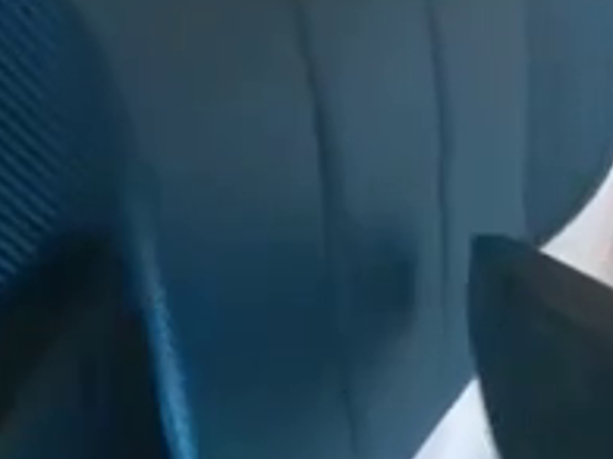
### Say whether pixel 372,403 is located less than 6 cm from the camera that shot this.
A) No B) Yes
A) No

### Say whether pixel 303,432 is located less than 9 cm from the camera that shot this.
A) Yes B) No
B) No

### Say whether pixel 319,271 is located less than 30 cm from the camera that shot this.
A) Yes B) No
A) Yes

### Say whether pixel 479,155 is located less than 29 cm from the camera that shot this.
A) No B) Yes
B) Yes

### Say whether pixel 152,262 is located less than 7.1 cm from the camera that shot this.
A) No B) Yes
A) No

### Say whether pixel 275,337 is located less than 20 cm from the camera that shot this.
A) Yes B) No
A) Yes

